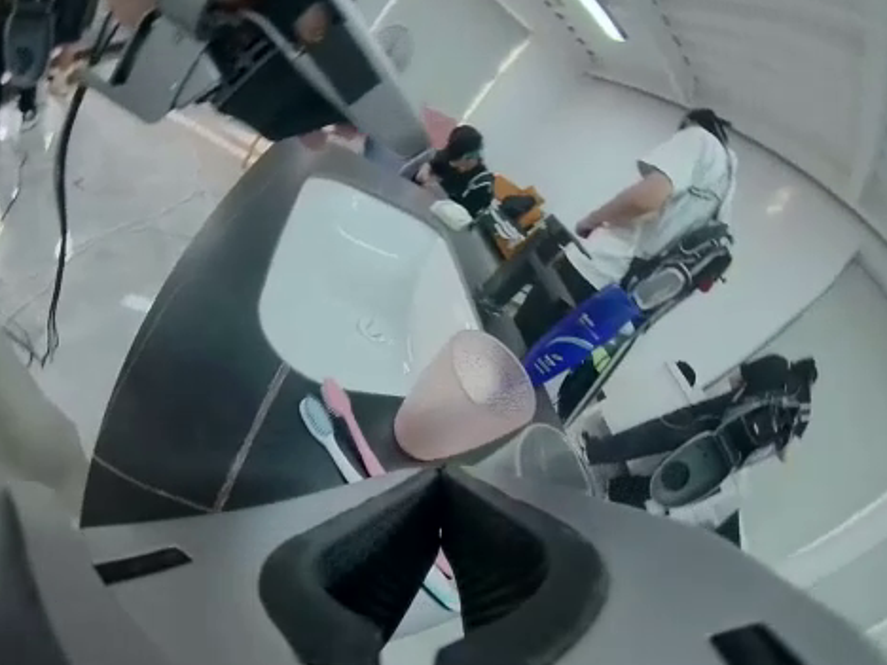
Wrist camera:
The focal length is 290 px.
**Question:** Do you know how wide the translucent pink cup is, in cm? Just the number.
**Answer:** 6.8

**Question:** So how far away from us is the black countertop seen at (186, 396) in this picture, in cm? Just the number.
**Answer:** 14.6

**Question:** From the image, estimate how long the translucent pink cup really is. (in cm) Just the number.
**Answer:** 11.3

